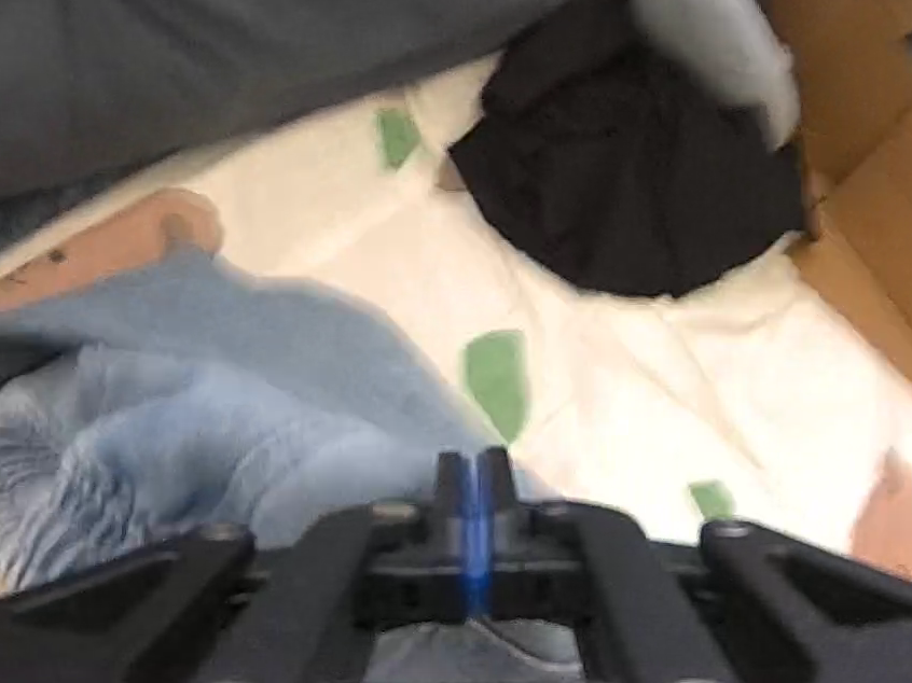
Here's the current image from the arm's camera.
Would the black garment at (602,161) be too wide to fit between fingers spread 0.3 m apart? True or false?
False

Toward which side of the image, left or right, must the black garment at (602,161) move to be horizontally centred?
left

